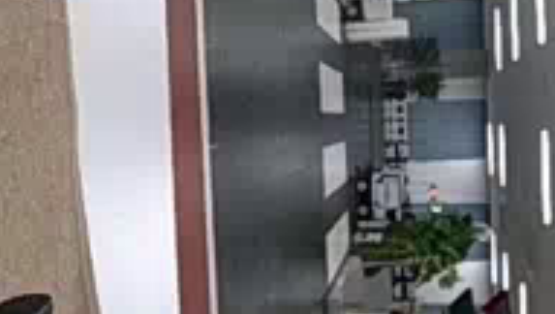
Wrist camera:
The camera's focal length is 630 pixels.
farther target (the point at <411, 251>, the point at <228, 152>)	the point at <411, 251>
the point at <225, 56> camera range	360 centimetres
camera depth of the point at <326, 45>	730 centimetres
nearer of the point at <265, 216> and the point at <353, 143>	the point at <265, 216>
